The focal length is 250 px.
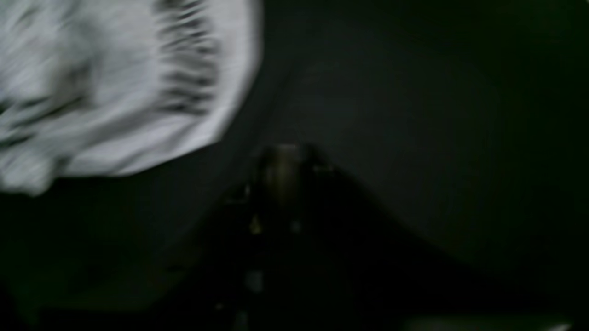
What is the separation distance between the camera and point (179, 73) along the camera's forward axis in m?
0.191

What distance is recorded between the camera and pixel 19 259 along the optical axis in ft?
0.588

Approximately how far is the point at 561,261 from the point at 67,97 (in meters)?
0.454

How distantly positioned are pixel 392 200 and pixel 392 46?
16.1 centimetres

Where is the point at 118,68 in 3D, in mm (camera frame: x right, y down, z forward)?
(-129, -71, 183)

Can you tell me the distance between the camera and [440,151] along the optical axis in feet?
0.801

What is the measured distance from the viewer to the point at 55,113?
18.0 cm

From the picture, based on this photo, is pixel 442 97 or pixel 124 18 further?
pixel 442 97

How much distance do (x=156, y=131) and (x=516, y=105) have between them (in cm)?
36.1

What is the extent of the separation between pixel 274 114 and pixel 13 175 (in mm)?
197

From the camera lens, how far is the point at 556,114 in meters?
0.279

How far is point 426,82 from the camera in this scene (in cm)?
25.9

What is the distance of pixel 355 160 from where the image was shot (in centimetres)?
22.9

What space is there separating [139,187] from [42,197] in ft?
0.229

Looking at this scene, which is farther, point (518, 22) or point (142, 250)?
point (518, 22)

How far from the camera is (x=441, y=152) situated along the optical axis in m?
0.244

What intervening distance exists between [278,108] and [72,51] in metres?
0.160

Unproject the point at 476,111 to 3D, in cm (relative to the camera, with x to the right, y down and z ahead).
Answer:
(18.9, -5.7, 26.2)

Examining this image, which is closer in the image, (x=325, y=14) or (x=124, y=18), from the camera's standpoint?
(x=124, y=18)

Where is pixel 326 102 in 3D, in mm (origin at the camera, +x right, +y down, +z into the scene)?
(29, -60, 237)

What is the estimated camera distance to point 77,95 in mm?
184
